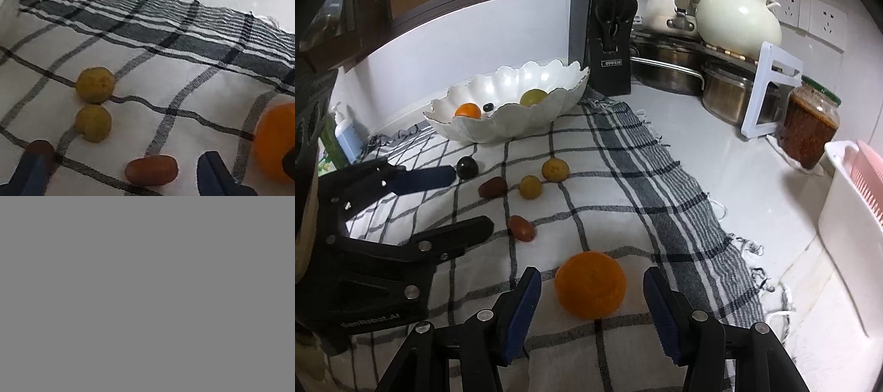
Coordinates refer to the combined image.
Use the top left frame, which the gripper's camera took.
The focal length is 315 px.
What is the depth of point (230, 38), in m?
0.254
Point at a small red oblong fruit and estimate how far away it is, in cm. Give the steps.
Pixel: (152, 171)
Edges: (124, 174), (178, 168)
Apparent size = sqrt((178 - 124)^2 + (174 - 168)^2) = 54 px
Physical size: about 3.0 cm
Depth = focal length * physical size / apparent size = 315 * 3.0 / 54 = 17.5 cm
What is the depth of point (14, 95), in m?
0.229
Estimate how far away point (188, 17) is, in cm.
27.9
